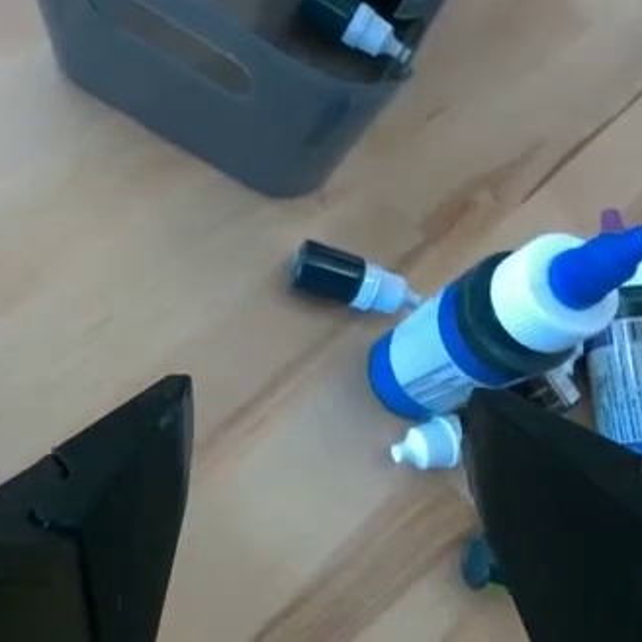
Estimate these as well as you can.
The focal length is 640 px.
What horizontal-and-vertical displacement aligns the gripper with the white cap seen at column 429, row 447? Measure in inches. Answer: Roughly 1.7 in to the right and 2.8 in down.
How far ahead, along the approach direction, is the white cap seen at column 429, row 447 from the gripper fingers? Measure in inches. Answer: Looks like 3.7 in.
